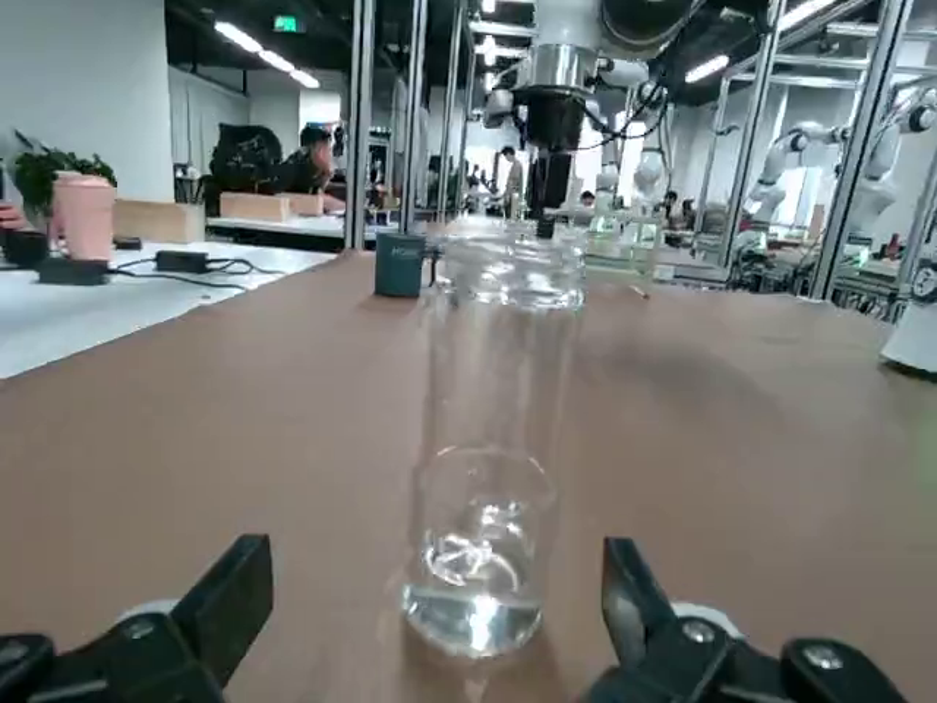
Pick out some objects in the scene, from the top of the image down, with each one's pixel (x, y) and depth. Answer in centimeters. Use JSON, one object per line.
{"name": "wooden box", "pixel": [232, 204], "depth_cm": 228.5}
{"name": "pink tumbler", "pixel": [84, 205], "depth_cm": 101.9}
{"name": "wooden box", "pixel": [145, 220], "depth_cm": 136.3}
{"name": "dark green mug", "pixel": [400, 257], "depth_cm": 93.1}
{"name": "black power adapter", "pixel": [166, 261], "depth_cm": 102.4}
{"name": "black power adapter", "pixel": [54, 270], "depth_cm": 84.1}
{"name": "clear glass bottle", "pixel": [505, 314], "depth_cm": 19.2}

